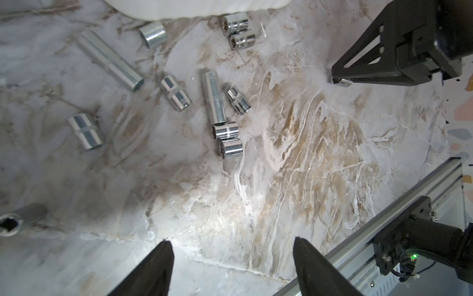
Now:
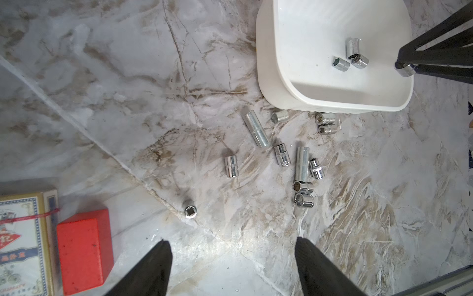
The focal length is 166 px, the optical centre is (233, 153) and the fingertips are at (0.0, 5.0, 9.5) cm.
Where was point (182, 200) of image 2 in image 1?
[18, 208]
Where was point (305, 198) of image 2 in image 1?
[227, 144]
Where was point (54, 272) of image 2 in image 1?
out of view
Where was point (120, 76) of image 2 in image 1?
out of view
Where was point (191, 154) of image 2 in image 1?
[4, 134]
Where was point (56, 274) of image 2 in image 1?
out of view
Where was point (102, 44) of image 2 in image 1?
out of view
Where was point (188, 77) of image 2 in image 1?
out of view
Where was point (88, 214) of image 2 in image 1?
out of view
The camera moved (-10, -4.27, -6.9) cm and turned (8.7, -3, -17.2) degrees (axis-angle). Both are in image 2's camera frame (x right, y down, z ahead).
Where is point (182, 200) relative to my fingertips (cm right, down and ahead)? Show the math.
In image 1: (18, 208)
Lens distortion: small
With the camera's turn undone = (18, 208) rotated by (-8.7, 3, 17.2) degrees = (24, 168)
Disparity in x = 24 - 182 = -158 px
Pixels from centre = 24 - 233 = -209 px
Depth = (focal length × move right - pixels from centre × move ahead) / disparity = (166 × (-10) - (-209) × (-6.9)) / (-158) = (-1660 - 1442.1) / (-158) = -3102.1 / (-158) = 19.6 cm
Right of the camera ≈ -6.0 cm
Down from the camera ≈ 5.1 cm
Offset = (right, down, depth) - fingertips = (-6.0, 5.1, 19.6) - (0.0, 5.0, 9.5) = (-6.0, 0.1, 10.1) cm
Would the fingertips close on that exact spot? no
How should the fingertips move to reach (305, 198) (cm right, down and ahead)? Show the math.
In image 1: (227, 144)
Lens distortion: small
With the camera's turn undone = (227, 144) rotated by (-8.7, 3, 17.2) degrees = (235, 169)
Disparity in x = 235 - 305 = -70 px
Pixels from centre = 235 - 233 = 2 px
Depth = (focal length × move right - pixels from centre × move ahead) / disparity = (166 × (-10) - 2 × (-6.9)) / (-70) = (-1660 - (-13.8)) / (-70) = -1646.2 / (-70) = 23.5 cm
Right of the camera ≈ 10.1 cm
Down from the camera ≈ 5.9 cm
Offset = (right, down, depth) - fingertips = (10.1, 5.9, 23.5) - (0.0, 5.0, 9.5) = (10.1, 0.9, 14.0) cm
Would the fingertips close on that exact spot? no
